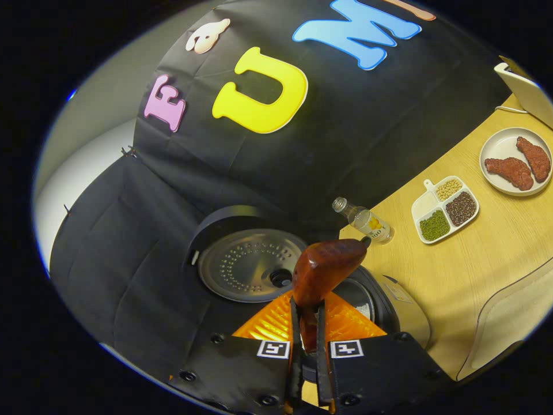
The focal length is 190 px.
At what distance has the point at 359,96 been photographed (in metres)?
0.409

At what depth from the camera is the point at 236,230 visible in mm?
233

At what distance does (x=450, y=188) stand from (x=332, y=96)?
43.7cm

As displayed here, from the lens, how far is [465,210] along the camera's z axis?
22.3 centimetres

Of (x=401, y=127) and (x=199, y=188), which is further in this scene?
(x=199, y=188)

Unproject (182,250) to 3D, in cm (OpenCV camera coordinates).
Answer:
(-57.8, 28.1, 98.5)

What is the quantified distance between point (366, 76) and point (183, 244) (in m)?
1.225

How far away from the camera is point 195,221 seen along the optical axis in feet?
3.144

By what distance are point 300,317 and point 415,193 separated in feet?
1.757

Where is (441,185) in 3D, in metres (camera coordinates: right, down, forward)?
(0.411, -0.067, 0.327)

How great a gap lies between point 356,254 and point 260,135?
61.3cm

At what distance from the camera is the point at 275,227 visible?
0.239 metres

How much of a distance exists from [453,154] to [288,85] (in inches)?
22.05

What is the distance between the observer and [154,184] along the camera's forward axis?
93.1 centimetres

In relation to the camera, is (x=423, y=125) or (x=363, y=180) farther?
(x=363, y=180)

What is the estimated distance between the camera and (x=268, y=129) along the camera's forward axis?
567 millimetres

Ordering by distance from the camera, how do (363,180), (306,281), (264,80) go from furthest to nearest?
1. (363,180)
2. (264,80)
3. (306,281)

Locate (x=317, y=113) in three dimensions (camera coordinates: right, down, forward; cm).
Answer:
(11.3, -32.7, 49.1)

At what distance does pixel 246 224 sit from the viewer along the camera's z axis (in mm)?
228

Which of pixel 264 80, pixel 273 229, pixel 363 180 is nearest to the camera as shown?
pixel 273 229

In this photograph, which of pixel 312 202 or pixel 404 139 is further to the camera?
pixel 312 202

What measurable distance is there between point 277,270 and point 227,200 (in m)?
0.620

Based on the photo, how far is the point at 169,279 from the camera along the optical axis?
2.713 feet
